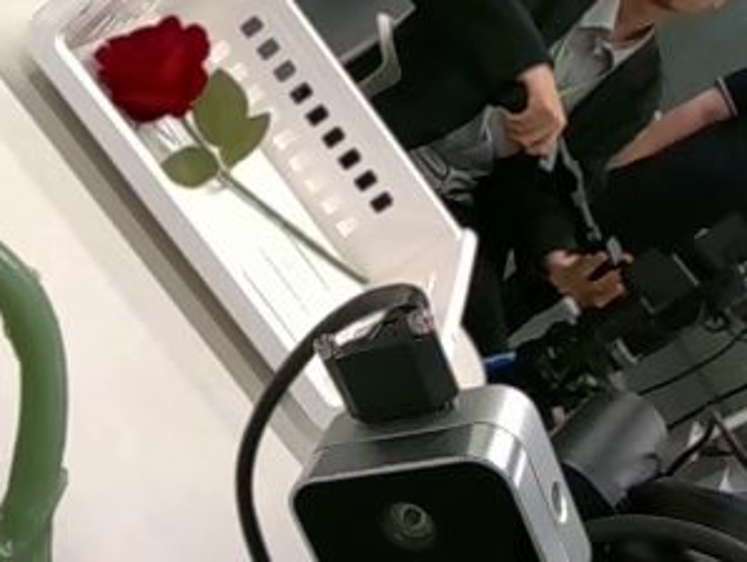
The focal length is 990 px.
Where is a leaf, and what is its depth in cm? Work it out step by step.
Position in the image: (224, 106)
Edge pixels: (206, 139), (236, 84)
Size in the image = √((236 - 206)² + (139 - 84)²) = 63 px
Actual size ≈ 4.9 cm
Depth = focal length × actual size / size in the image = 990 × 4.9 / 63 = 77.0 cm
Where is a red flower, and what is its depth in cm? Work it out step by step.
Position in the image: (164, 68)
Edge pixels: (142, 27), (174, 117)
Size in the image = √((174 - 142)² + (117 - 27)²) = 96 px
Actual size ≈ 7.1 cm
Depth = focal length × actual size / size in the image = 990 × 7.1 / 96 = 73.2 cm
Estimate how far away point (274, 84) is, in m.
0.901
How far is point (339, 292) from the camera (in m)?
0.871
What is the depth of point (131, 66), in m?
0.714
